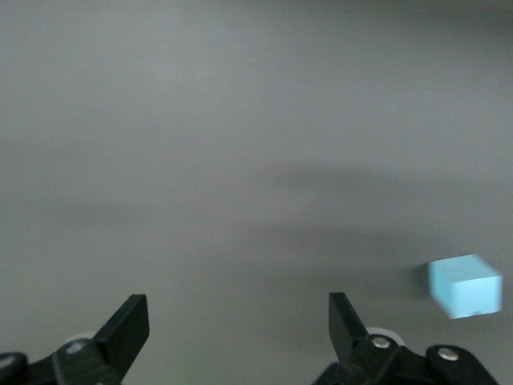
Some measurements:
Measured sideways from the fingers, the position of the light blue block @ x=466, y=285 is 0.289 m right.
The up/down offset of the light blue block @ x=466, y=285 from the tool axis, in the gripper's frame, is 0.080 m down.
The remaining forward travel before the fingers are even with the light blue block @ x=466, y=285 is 0.245 m.
